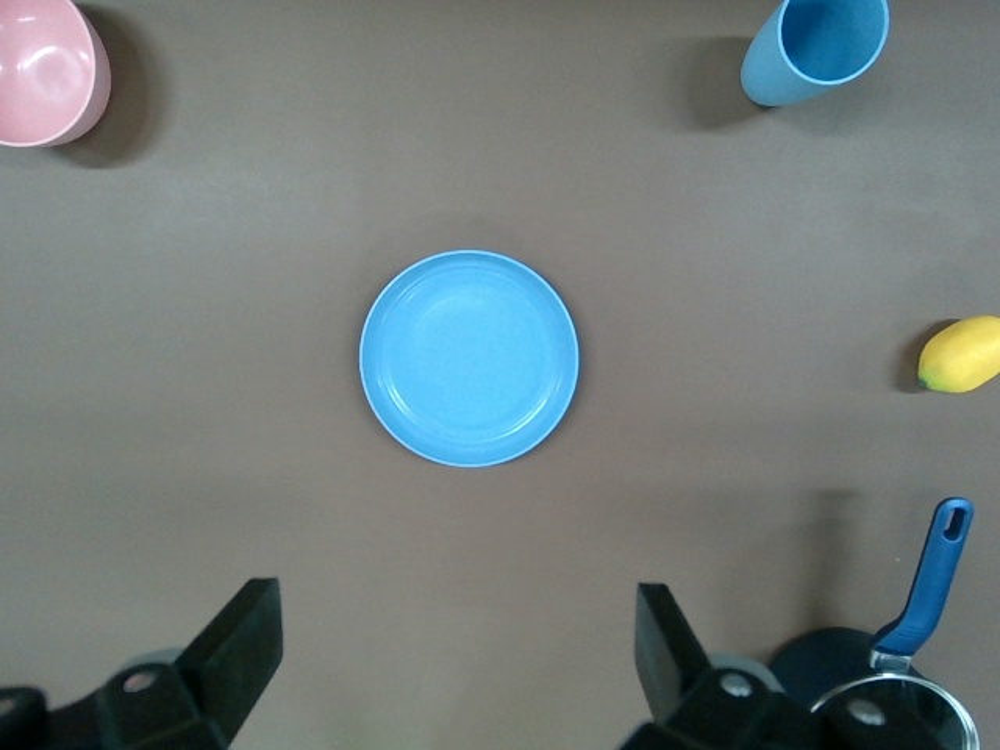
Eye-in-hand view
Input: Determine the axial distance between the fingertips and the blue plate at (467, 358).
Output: Around 0.410 m
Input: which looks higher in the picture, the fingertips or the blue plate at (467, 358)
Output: The blue plate at (467, 358)
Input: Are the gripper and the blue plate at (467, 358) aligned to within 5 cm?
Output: Yes
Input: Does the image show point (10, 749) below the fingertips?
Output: Yes
